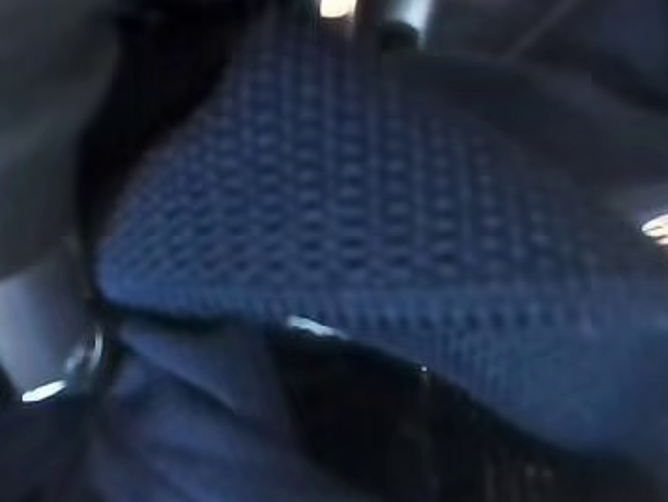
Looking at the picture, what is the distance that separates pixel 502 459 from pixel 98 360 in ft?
0.214

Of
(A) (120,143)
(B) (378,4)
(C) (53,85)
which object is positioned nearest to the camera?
(C) (53,85)

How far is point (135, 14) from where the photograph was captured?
0.090 metres

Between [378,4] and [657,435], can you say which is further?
[378,4]

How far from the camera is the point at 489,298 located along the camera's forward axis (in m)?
0.073

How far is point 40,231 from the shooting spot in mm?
70

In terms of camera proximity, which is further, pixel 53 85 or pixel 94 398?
pixel 94 398

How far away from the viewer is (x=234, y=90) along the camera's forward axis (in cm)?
7.3

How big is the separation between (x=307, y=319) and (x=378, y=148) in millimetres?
23

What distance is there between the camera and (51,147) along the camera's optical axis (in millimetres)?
62

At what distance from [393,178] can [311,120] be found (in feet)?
0.040

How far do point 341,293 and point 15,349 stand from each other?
0.051m

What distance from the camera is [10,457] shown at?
0.100 metres

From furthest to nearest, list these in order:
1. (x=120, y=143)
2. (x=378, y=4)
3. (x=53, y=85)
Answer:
(x=378, y=4) → (x=120, y=143) → (x=53, y=85)

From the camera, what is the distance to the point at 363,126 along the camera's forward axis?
74 mm

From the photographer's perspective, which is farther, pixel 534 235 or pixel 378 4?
pixel 378 4

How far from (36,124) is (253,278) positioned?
0.104ft

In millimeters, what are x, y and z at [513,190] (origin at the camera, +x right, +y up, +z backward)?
(20, 7, -74)

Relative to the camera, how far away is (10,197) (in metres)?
0.063

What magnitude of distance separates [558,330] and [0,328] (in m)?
0.074

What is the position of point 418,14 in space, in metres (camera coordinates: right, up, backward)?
(0.016, 0.048, -0.126)

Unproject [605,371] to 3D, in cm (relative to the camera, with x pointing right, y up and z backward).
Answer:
(3.3, -1.5, -8.4)

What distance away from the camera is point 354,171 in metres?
0.073
